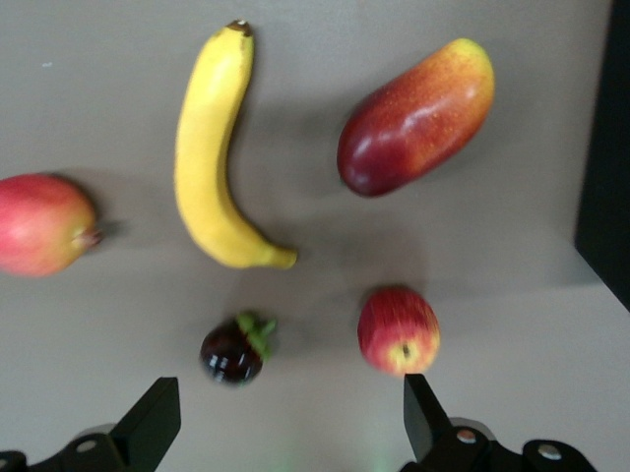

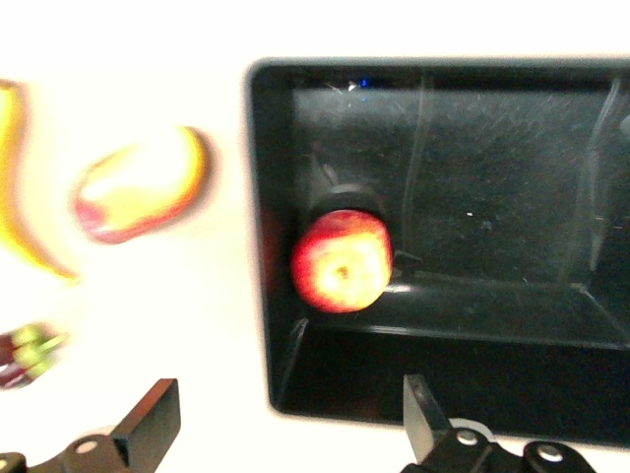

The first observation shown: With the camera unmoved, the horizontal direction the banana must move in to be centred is right.
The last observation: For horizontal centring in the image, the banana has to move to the right.
